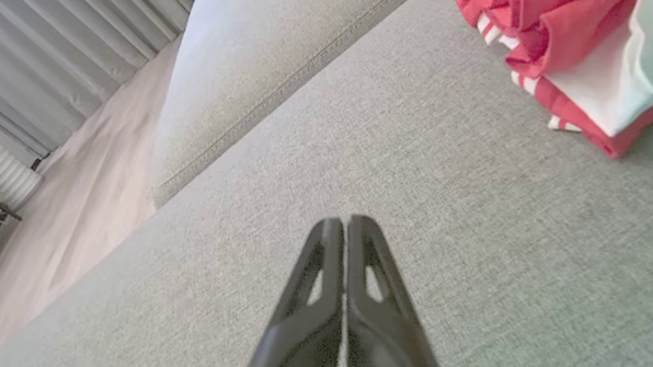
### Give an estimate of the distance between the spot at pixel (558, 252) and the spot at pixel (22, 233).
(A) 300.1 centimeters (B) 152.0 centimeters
(A) 300.1 centimeters

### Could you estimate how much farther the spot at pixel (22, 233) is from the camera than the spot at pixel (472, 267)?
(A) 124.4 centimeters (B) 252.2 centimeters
(B) 252.2 centimeters

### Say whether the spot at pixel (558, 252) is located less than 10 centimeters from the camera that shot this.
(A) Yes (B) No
(B) No

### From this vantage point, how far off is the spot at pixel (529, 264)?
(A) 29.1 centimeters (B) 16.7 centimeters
(B) 16.7 centimeters

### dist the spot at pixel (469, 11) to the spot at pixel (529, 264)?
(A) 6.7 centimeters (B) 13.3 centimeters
(B) 13.3 centimeters

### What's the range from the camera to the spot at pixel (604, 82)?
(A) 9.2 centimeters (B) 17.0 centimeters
(B) 17.0 centimeters

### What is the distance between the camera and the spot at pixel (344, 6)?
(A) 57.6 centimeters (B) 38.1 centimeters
(A) 57.6 centimeters

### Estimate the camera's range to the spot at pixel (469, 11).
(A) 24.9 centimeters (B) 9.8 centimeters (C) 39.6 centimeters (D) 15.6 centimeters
(A) 24.9 centimeters

